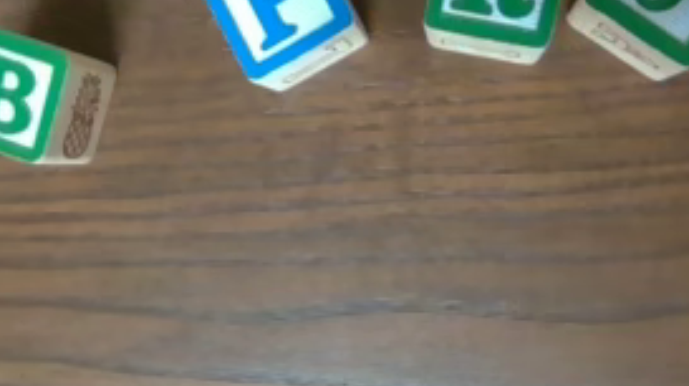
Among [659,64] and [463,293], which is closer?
[659,64]

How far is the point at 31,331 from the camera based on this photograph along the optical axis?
247 millimetres

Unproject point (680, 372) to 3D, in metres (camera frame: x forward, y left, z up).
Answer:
(0.219, -0.091, -0.049)

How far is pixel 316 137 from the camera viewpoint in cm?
23.2

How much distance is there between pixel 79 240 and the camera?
24.4cm

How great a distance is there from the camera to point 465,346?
0.23 metres

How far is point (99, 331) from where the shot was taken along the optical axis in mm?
244

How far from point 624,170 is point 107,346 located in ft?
0.52

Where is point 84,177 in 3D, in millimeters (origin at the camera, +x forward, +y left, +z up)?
(243, 77, 4)

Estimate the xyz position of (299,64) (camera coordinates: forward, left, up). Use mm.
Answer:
(205, 11, 31)

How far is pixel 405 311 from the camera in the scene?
0.23m

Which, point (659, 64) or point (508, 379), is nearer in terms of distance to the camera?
point (659, 64)

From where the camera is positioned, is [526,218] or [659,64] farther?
[526,218]

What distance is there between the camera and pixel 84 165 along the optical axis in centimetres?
24.2

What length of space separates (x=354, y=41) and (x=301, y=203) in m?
0.05

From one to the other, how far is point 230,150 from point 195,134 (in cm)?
1.1

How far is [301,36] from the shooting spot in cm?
20.1

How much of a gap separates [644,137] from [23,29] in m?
0.18

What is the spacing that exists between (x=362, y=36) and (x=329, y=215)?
1.98 inches

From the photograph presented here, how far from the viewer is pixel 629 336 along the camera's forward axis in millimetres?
221

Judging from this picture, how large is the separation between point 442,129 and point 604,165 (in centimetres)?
4.4
